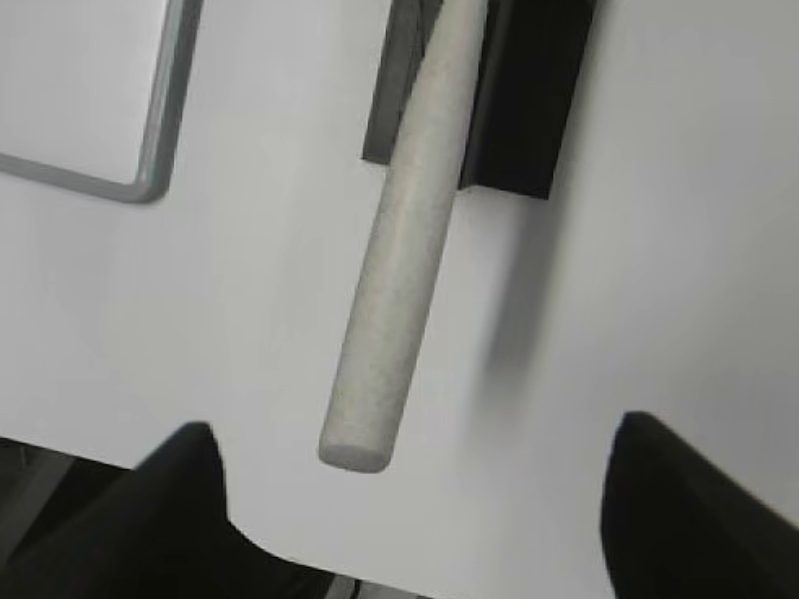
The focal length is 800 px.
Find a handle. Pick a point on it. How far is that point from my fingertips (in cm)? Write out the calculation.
Where the fingertips would meet: at (416, 481), depth ≈ 12.1 cm
Handle: at (409, 236), depth ≈ 18.7 cm
Forward = object depth − fingertip depth = 18.7 − 12.1 = 6.6 cm
Right of the fingertips ≈ -0.2 cm
Down from the fingertips ≈ -4.3 cm
Total distance = √(forward² + right² + down²) = √(6.6² + (-0.2)² + (-4.3)²) = 7.9 cm
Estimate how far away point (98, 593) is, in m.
0.077
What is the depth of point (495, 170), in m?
0.319
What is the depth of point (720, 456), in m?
0.337
